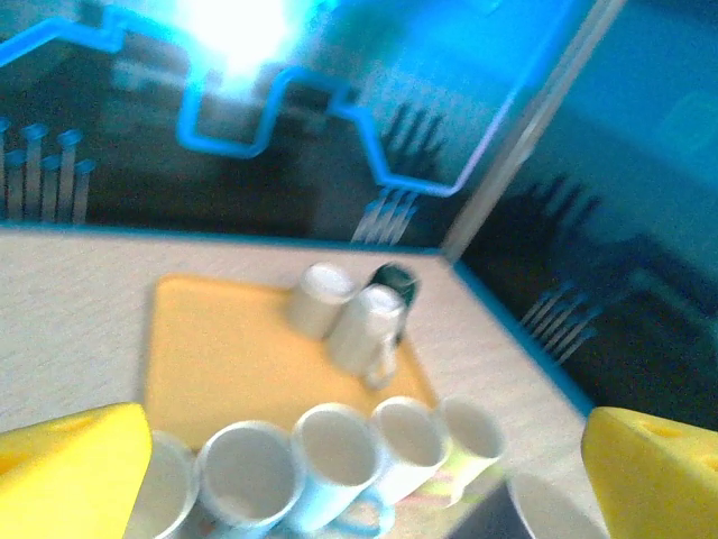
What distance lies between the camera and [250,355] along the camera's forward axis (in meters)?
0.559

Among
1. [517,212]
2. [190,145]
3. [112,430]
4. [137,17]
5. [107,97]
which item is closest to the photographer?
[112,430]

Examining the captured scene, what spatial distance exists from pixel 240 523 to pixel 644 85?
0.894 meters

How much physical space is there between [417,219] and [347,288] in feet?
1.359

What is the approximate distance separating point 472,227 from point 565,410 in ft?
1.484

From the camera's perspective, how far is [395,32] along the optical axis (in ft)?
2.206

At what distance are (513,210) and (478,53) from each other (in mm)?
348

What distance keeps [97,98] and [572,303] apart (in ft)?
2.834

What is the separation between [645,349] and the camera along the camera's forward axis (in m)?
0.753

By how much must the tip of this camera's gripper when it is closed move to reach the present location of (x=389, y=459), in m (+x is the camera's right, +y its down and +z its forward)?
(0.027, 0.143, 0.312)

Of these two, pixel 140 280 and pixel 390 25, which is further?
pixel 390 25

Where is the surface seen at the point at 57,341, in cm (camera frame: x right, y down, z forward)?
(-32.4, 7.8, 46.5)

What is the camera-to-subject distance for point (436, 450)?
0.441 m

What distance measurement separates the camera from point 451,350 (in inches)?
29.79

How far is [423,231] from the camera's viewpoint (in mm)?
1021

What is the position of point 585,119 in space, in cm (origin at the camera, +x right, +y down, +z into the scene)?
(44.0, -29.0, 84.3)

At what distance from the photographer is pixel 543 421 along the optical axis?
70.8 cm

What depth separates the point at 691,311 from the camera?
2.302ft

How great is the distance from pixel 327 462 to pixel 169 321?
0.264 m

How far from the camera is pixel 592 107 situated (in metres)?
0.831

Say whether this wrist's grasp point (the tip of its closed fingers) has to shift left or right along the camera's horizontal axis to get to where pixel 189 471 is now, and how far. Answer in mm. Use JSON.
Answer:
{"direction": "left", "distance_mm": 126}

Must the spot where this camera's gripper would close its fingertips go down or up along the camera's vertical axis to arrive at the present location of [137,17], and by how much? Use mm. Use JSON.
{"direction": "up", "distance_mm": 331}

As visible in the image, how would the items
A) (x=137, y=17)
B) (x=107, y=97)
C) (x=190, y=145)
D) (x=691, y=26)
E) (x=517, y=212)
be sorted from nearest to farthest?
(x=137, y=17), (x=107, y=97), (x=190, y=145), (x=691, y=26), (x=517, y=212)

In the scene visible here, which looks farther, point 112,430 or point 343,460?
point 343,460

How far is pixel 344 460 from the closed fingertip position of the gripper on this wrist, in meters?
0.366

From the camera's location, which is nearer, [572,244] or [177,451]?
[177,451]

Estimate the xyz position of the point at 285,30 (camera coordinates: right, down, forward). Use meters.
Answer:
(-0.101, -0.327, 0.596)
